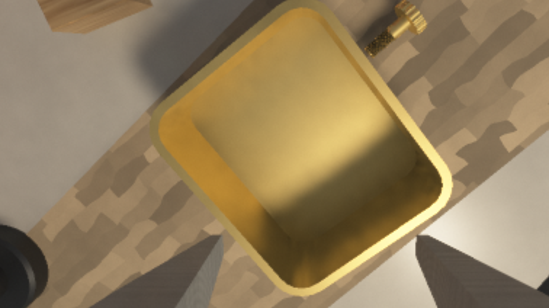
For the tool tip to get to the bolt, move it 2.5 inches right, 3.6 inches up and 6.0 inches forward.
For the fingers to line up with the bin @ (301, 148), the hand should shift 0.3 inches left.
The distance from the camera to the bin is 12.4 inches.
